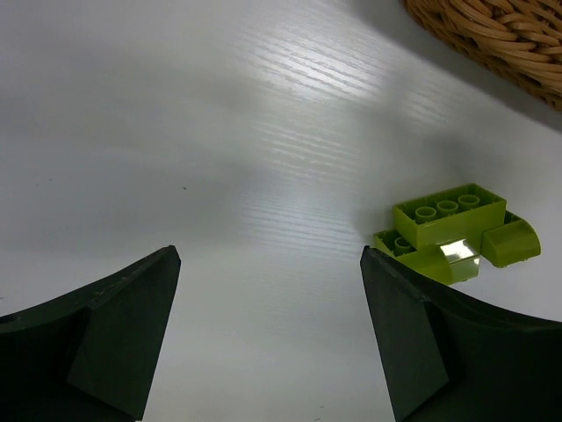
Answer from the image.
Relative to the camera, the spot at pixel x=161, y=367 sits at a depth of 0.257 m.
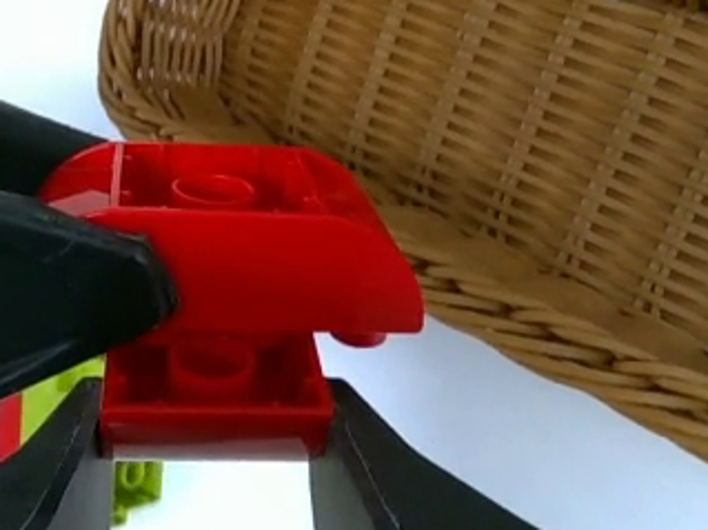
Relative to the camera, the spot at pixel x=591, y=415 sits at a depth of 0.282 m.
